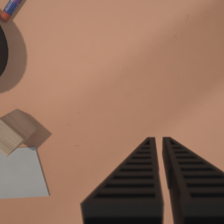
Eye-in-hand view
How far does the hand have to reach forward to get level with the block at <10, 132>? 11.9 cm
How far is the tile at <17, 174> from where the picture was taken? 32.7 cm
how far left-right is the block at <10, 132> relative to the hand 17.0 cm to the left
how much do i slide the jaws over and up or down so they're lined up on the tile at <17, 174> 19.8 cm to the left; 13.8 cm down
